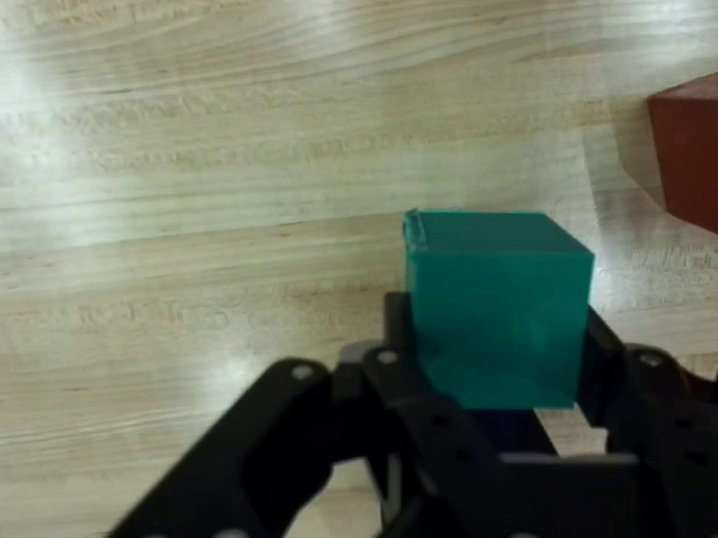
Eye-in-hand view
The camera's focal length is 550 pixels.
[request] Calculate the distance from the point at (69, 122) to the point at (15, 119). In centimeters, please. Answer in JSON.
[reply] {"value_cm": 2.0}
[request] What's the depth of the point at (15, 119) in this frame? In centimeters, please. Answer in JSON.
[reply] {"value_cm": 21.2}
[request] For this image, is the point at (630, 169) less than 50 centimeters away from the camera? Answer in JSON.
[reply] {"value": true}
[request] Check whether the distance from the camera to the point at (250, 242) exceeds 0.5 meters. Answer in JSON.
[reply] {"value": false}
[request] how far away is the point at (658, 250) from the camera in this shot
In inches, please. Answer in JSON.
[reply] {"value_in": 8.8}
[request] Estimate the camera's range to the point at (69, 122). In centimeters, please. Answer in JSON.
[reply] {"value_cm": 21.1}
